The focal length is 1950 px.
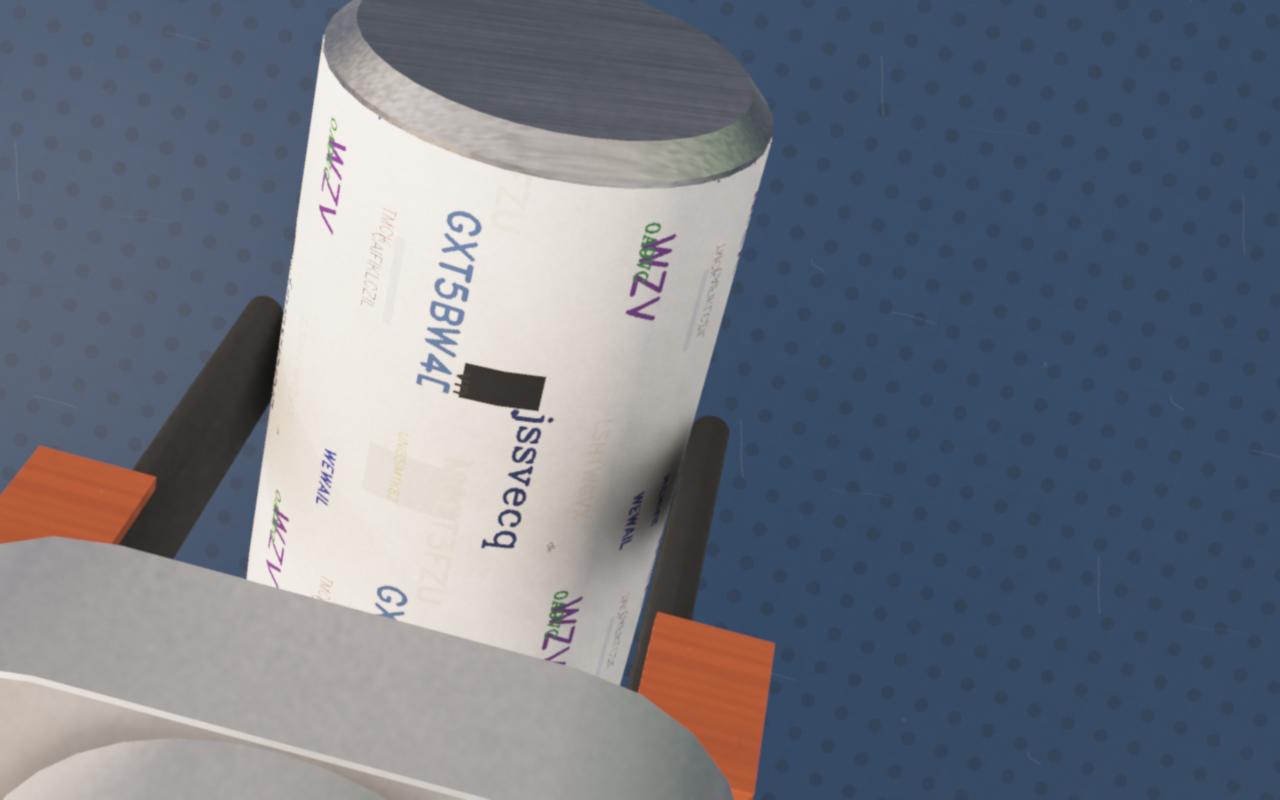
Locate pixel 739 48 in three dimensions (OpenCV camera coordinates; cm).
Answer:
(6.1, -21.6, 119.6)

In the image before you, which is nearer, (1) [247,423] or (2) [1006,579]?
(1) [247,423]

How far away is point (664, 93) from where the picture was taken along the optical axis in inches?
10.83

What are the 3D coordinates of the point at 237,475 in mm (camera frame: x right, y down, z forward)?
(-251, 47, 1215)

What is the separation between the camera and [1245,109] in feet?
3.93

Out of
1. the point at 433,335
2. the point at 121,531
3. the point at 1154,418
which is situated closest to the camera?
the point at 121,531

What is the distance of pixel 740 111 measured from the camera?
0.28 m

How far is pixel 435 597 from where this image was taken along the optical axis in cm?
29.1

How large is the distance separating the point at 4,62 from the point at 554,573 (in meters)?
1.01

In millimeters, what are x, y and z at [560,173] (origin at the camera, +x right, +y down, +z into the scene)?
(-10, -30, 255)

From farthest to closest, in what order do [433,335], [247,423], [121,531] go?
[247,423], [433,335], [121,531]

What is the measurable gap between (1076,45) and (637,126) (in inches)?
38.86

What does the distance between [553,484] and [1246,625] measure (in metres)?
1.02

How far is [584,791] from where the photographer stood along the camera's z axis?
0.656 feet

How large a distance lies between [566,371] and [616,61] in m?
0.05

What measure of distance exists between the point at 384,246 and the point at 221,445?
0.140ft

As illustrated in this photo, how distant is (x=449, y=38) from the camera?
0.901 feet

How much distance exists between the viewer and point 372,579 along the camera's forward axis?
29.2cm

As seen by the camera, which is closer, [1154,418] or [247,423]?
[247,423]

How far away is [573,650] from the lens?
306 millimetres

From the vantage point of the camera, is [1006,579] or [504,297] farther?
[1006,579]

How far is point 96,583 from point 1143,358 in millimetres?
1067

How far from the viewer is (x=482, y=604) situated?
29.2 centimetres
